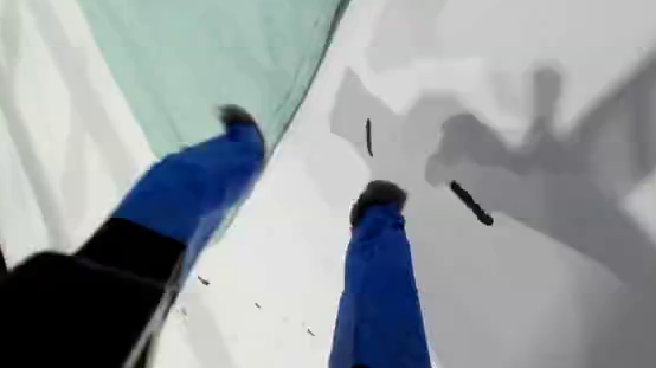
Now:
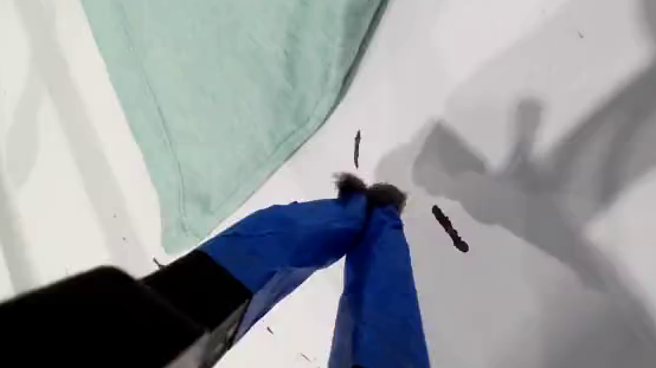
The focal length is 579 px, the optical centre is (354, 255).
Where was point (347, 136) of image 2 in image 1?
[360, 126]
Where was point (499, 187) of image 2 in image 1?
[516, 153]
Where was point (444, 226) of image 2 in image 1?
[464, 201]
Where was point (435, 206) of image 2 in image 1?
[453, 181]
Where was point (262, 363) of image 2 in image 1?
out of view
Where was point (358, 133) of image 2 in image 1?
[367, 120]
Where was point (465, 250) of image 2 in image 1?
[490, 223]
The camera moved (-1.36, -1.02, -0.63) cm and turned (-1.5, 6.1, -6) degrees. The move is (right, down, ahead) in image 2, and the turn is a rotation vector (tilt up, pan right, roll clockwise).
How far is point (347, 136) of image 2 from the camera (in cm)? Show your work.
Same point in image 1: (360, 126)
Lens distortion: small
Corrected for the turn = (360, 126) rotated by (1.5, -6.1, 6) degrees = (313, 108)
Disparity in x = 313 - 347 = -34 px
Pixels from centre = 313 - 354 = -41 px
Depth = (focal length * move right - pixels from centre * move ahead) / disparity = (579 * (-1.36) - (-41) * (-0.63)) / (-34) = (-787.44 - 25.83) / (-34) = -813.27 / (-34) = 23.9 cm
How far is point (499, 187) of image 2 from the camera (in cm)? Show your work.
Same point in image 1: (516, 153)
Lens distortion: small
Corrected for the turn = (516, 153) rotated by (1.5, -6.1, 6) degrees = (462, 154)
Disparity in x = 462 - 499 = -37 px
Pixels from centre = 462 - 354 = 108 px
Depth = (focal length * move right - pixels from centre * move ahead) / disparity = (579 * (-1.36) - 108 * (-0.63)) / (-37) = (-787.44 - (-68.04)) / (-37) = -719.4 / (-37) = 19.4 cm
